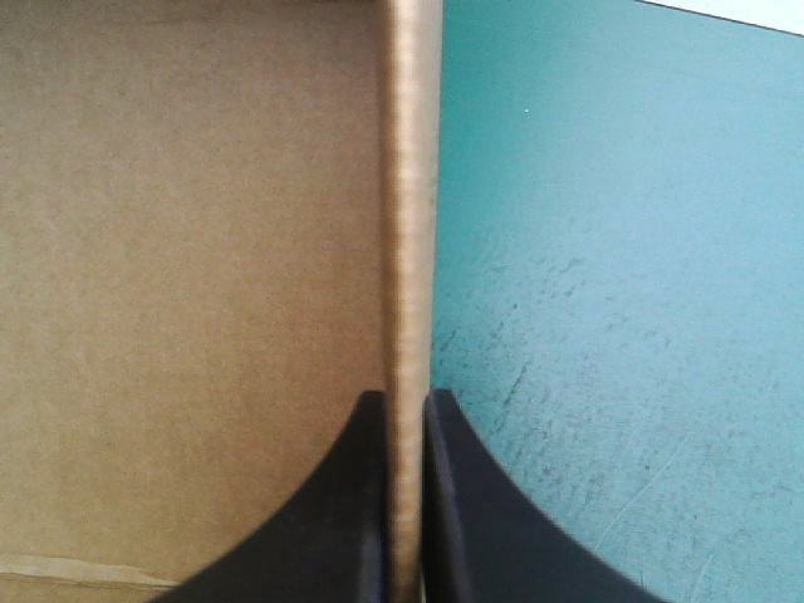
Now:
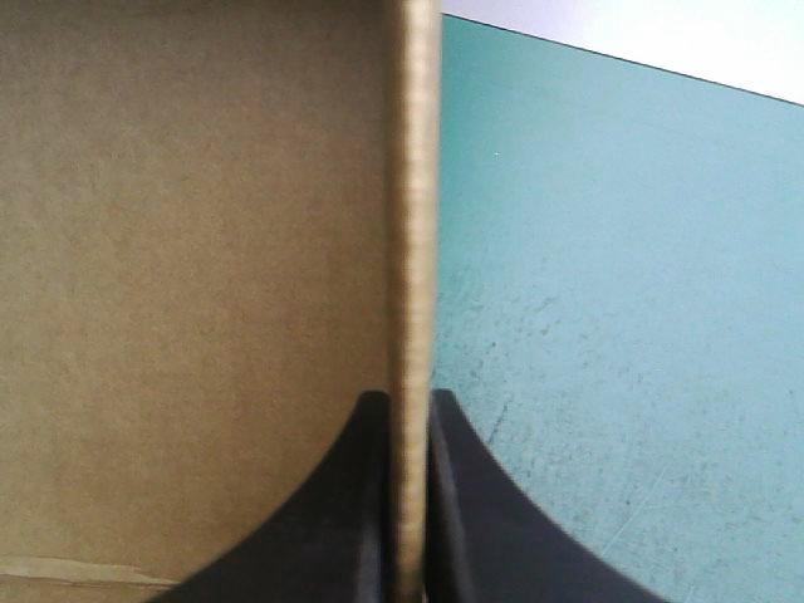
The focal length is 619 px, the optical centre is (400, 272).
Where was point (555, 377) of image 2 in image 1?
[578, 339]
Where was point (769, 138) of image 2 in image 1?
out of view
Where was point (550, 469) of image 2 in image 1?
[568, 431]
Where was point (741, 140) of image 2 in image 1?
[795, 88]
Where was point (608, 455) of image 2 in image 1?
[629, 419]
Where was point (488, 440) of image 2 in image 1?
[505, 401]
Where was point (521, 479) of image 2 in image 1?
[538, 440]
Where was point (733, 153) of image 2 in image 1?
[785, 103]
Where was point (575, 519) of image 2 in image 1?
[591, 482]
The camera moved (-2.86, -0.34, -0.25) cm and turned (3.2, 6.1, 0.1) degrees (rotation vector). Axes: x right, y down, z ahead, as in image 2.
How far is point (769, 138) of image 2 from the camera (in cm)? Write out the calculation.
Same point in image 1: out of view, so can't triangulate
Estimated depth ~ 44.5 cm
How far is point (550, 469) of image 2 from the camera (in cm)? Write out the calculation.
Same point in image 1: (568, 431)
Lens distortion: small
Without the rotation = (568, 431) rotated by (-3.2, -6.1, -0.1) degrees = (501, 464)
Shift in x = 501 - 550 = -49 px
Pixels from centre = 501 - 400 = 101 px
Depth = (focal length * move right - pixels from centre * move ahead) / shift = (619 * (-2.86) - 101 * (-0.25)) / (-49) = (-1770.34 - (-25.25)) / (-49) = -1745.09 / (-49) = 35.6 cm
